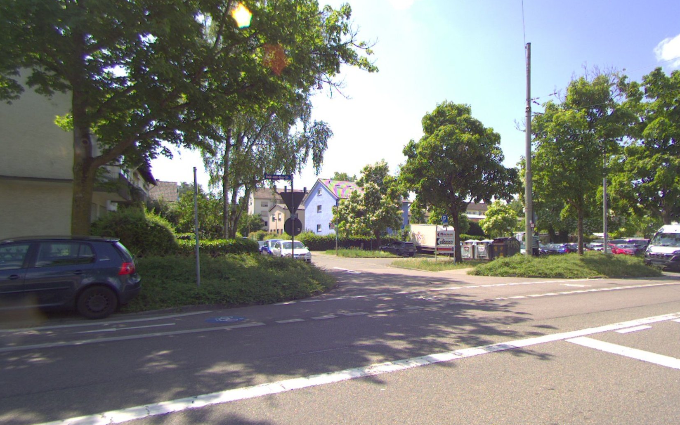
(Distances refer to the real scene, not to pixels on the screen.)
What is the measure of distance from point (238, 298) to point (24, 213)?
35.9 ft

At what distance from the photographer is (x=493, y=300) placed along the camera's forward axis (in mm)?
9127

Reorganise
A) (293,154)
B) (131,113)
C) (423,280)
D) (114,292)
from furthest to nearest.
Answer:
1. (293,154)
2. (423,280)
3. (131,113)
4. (114,292)

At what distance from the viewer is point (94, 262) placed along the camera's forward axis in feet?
25.9

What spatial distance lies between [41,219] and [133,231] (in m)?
4.15

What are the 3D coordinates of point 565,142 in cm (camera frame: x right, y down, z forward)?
(1206, -356, 2133)

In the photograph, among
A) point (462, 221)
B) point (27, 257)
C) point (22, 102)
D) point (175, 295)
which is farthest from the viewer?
point (462, 221)

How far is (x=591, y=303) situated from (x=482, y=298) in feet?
7.54

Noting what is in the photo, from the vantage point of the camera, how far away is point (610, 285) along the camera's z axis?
40.1 feet

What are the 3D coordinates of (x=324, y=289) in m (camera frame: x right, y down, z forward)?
(-0.44, 2.20, 12.06)

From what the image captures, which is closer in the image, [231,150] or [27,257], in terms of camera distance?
[27,257]

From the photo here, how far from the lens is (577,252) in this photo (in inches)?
811

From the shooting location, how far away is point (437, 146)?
2274 cm

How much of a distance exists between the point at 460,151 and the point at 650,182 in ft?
43.8

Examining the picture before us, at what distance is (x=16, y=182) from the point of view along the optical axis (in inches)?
602

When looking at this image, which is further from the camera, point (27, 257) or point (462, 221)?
point (462, 221)

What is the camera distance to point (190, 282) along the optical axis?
9.53 m

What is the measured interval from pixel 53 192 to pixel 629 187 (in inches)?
1167

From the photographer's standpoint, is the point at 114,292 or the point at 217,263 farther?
the point at 217,263

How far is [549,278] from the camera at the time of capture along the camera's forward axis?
14514mm

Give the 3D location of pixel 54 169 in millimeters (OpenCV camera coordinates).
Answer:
(-10566, -1525, 15676)

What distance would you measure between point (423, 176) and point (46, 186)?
58.7ft

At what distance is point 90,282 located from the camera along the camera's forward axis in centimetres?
781
